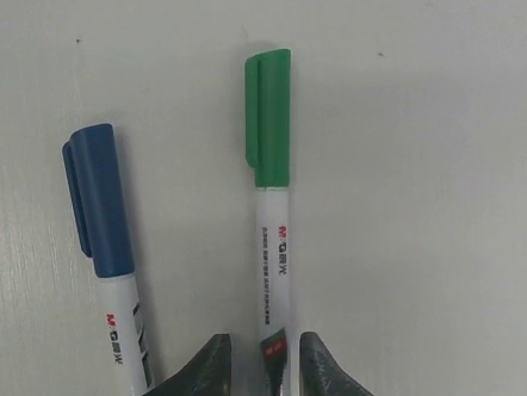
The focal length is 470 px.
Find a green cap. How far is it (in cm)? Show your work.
Position in the image: (267, 69)
Opposite edges: (267, 53), (267, 186)
Apparent size = 186 − 53 = 133 px
True size ≈ 3.9 cm
Distance = focal length × true size ÷ apparent size = 470 × 3.9 ÷ 133 = 13.8 cm
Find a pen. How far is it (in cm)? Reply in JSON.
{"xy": [90, 158], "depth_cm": 12.4}
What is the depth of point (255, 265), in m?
0.15
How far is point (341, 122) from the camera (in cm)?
15.5
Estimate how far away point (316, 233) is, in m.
0.16
